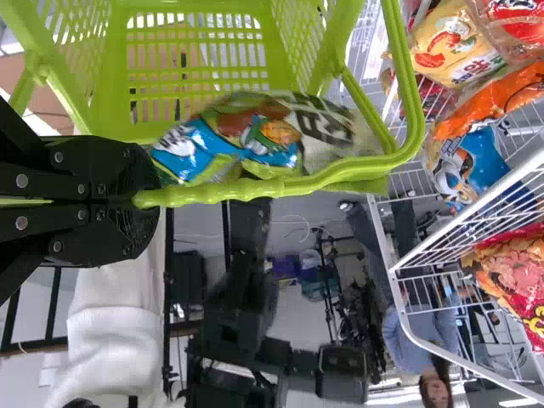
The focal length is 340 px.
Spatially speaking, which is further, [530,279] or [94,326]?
[94,326]

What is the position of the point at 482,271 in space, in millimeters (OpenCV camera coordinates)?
(410, 138, 643)

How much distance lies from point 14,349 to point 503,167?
219.7 centimetres

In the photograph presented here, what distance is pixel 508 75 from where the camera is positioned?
474 millimetres

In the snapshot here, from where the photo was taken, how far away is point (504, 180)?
13.28 inches

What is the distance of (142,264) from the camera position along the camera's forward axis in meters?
1.211

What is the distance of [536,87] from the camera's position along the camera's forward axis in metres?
0.453

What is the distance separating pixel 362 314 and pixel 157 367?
254.0 cm

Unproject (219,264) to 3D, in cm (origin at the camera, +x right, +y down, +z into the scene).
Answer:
(-65.8, 81.6, 425.7)

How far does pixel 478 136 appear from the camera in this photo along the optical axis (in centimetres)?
63.5

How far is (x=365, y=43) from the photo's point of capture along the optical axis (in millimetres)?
924

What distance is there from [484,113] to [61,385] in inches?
50.40

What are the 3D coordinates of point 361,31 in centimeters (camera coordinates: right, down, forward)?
(24.0, -45.2, 88.3)

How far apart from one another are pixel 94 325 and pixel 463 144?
1.153 meters

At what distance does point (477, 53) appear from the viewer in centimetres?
45.7

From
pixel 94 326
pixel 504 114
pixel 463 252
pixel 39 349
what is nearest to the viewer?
pixel 504 114

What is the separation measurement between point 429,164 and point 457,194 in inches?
3.57

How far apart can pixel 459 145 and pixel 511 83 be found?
207 mm

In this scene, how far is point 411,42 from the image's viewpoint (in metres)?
0.460

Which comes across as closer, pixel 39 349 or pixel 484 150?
pixel 484 150

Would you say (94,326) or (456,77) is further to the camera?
(94,326)

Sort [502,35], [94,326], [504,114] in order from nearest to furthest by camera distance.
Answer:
[502,35], [504,114], [94,326]

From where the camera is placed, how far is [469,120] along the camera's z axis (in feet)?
1.774
